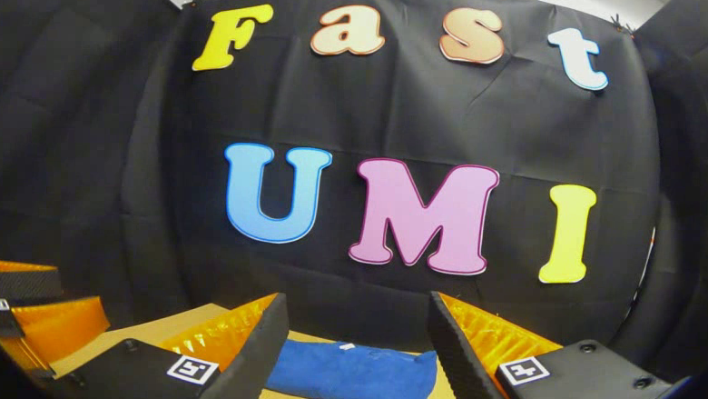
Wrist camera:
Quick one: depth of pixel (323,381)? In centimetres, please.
55.9
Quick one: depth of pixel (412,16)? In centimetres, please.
79.1
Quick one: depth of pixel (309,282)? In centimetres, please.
76.4
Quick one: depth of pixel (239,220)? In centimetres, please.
78.7
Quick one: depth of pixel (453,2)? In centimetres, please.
78.3
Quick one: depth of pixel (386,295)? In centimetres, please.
72.3
